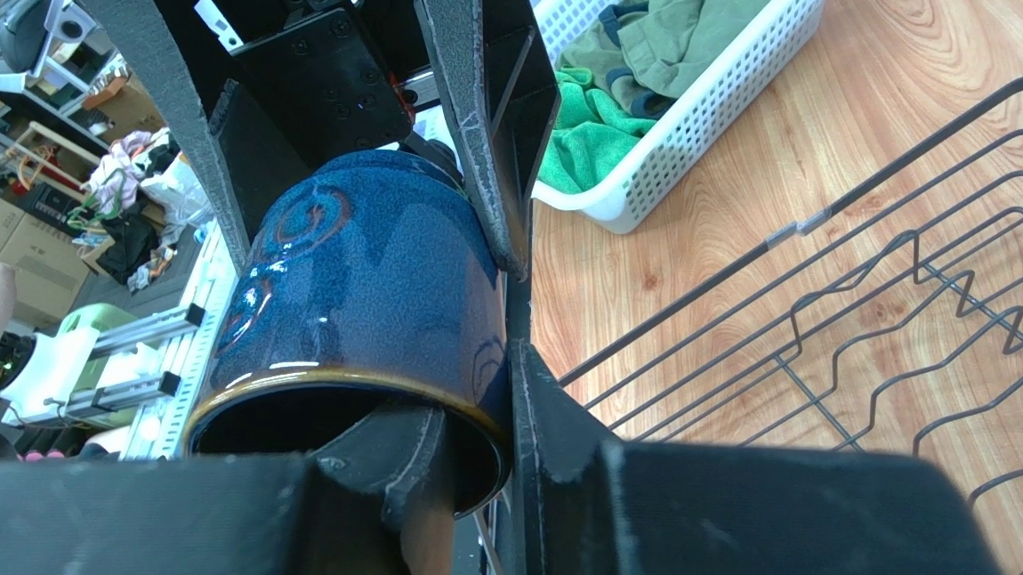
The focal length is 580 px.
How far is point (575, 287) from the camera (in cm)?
53.9
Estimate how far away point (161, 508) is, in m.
0.033
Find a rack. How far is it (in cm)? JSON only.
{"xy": [885, 352], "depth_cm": 37.9}
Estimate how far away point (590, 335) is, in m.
0.504
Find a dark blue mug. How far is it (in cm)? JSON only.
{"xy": [364, 325], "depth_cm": 10.0}
